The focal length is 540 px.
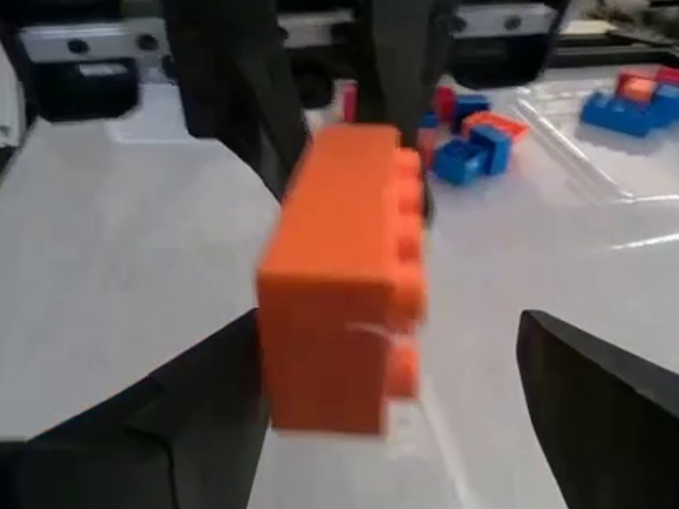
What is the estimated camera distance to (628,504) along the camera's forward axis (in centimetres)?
7.1

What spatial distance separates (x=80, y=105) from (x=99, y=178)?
0.29 meters

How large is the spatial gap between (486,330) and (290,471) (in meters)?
0.14

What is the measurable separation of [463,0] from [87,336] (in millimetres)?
265

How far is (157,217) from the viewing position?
406 mm

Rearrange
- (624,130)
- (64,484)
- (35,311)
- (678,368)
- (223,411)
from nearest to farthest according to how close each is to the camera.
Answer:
(64,484) < (223,411) < (678,368) < (35,311) < (624,130)

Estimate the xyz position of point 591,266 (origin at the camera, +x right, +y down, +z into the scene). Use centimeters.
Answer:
(17.1, 0.8, 36.6)

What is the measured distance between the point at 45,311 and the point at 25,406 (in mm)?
70

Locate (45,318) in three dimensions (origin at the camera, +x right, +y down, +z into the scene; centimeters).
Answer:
(-17.6, 3.8, 32.3)

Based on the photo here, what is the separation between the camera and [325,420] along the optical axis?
0.09 m

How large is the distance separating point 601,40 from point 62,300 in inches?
27.39

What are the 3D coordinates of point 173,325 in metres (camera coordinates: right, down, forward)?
(-0.098, 0.042, 0.320)

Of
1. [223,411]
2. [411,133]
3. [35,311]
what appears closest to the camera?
[223,411]

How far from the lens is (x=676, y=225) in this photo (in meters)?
0.41

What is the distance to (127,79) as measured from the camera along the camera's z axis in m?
0.17

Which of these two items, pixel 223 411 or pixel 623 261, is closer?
pixel 223 411

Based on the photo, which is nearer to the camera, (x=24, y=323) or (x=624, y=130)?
(x=24, y=323)

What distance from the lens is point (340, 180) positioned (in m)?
0.10

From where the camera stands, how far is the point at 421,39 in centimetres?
14.5

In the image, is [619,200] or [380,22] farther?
[619,200]

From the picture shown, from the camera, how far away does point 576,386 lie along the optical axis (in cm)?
8.2

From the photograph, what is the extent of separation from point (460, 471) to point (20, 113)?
0.50m

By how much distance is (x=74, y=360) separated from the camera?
0.30m
